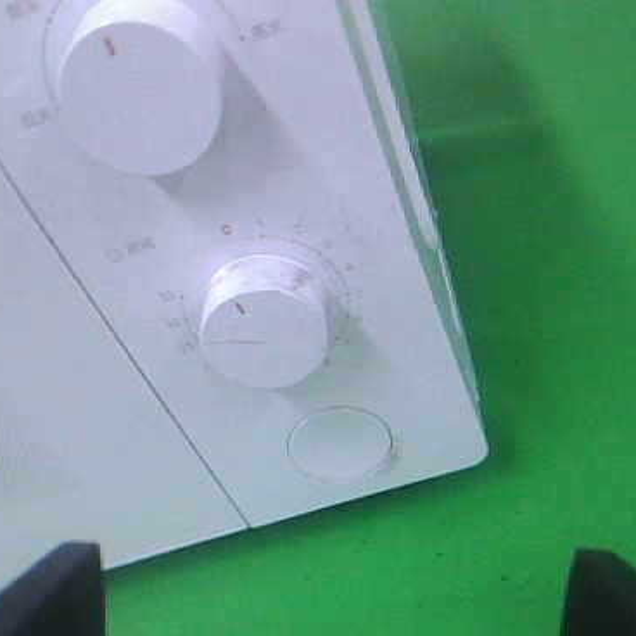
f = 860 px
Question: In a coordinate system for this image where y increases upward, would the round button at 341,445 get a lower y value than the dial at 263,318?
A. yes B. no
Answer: A. yes

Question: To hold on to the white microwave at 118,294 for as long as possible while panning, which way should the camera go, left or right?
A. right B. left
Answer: B. left

